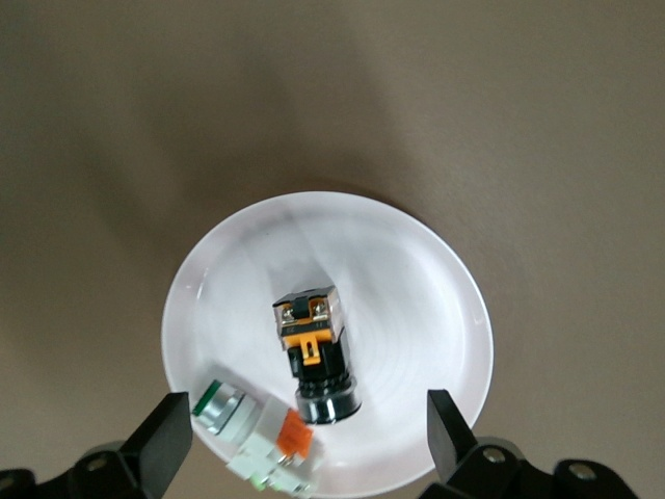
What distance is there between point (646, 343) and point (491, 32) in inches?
7.44

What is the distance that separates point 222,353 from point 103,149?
137mm

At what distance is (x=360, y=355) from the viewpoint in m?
0.236

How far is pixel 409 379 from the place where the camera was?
0.235 m

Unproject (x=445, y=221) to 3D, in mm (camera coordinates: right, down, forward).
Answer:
(60, -16, 219)

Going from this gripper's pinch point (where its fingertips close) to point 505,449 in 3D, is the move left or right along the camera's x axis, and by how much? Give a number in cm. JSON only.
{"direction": "right", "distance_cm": 5.5}

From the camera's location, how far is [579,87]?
0.651 ft

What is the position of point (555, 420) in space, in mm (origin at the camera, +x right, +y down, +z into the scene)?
(132, 101, 238)

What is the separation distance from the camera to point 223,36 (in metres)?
0.208

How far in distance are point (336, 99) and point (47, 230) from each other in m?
0.189

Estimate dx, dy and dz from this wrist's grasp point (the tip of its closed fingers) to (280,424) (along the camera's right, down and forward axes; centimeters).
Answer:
(-2.1, 4.1, 7.0)

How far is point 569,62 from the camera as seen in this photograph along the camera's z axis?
196 millimetres

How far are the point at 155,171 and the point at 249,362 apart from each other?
12.5cm

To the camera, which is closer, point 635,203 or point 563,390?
point 635,203

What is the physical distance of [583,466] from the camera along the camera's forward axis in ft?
0.311

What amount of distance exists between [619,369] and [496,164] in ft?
0.456

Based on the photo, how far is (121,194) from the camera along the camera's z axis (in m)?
0.231

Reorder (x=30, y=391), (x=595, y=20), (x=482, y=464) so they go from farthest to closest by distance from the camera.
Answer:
(x=30, y=391) → (x=595, y=20) → (x=482, y=464)

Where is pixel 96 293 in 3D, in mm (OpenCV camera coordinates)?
(-147, 26, 246)

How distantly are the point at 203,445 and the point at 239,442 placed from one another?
2.01 inches

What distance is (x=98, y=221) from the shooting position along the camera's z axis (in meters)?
0.236

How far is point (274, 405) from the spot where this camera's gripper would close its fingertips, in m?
0.090

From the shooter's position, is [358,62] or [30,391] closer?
[358,62]

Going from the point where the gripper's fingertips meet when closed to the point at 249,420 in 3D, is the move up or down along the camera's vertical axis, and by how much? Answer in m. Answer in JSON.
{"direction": "down", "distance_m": 0.038}

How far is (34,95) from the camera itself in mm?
223

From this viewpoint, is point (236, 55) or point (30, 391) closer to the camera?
point (236, 55)

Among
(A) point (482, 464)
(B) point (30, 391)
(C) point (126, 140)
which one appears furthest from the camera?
(B) point (30, 391)
